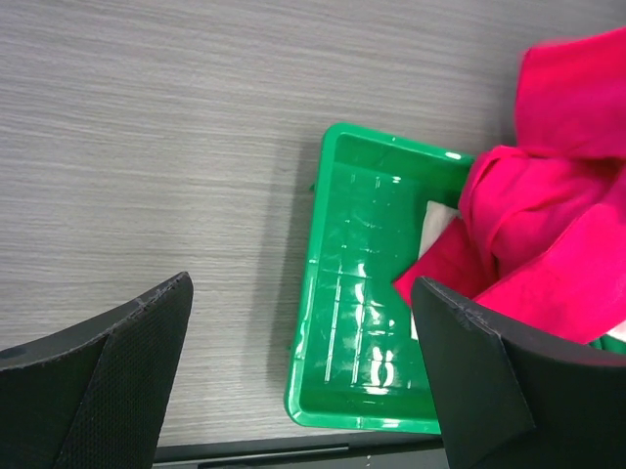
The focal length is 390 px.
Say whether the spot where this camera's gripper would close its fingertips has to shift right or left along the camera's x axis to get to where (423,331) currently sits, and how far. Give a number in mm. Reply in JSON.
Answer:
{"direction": "right", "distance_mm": 42}

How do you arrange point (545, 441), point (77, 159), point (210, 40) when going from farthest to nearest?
point (210, 40) → point (77, 159) → point (545, 441)

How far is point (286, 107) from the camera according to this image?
379mm

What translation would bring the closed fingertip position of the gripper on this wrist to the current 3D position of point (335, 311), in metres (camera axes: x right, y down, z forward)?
(0.024, 0.052, 0.214)

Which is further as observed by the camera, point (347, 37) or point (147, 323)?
point (347, 37)

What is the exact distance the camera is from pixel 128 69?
1.136 ft

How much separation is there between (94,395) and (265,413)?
0.287m

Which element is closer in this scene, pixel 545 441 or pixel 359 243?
pixel 545 441

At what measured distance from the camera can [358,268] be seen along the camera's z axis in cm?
37.5

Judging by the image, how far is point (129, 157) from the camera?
0.337 meters

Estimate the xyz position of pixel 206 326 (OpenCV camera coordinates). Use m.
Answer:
(-0.094, 0.079, 0.335)

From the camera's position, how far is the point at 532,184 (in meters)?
0.315

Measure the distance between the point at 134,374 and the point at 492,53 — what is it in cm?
50.7

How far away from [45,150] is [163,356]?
11.55 inches

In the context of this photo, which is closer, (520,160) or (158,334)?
(158,334)

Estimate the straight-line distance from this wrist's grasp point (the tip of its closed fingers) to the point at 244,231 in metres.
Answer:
0.215

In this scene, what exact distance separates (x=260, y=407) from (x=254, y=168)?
0.218 metres

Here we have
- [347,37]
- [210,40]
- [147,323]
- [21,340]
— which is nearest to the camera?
[147,323]

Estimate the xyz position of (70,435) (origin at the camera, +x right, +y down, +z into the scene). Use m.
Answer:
(-0.046, 0.037, 0.071)

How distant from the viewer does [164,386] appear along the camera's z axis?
11.9 cm

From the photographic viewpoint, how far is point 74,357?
0.073m

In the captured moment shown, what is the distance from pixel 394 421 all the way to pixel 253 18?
39.6 centimetres

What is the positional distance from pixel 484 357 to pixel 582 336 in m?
0.236

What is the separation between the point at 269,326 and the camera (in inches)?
13.72

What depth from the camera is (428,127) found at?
417 millimetres

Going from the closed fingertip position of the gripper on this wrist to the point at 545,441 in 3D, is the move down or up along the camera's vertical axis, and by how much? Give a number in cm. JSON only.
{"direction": "down", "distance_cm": 2.0}

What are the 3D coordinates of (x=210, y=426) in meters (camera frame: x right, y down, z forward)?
(-0.088, 0.163, 0.326)
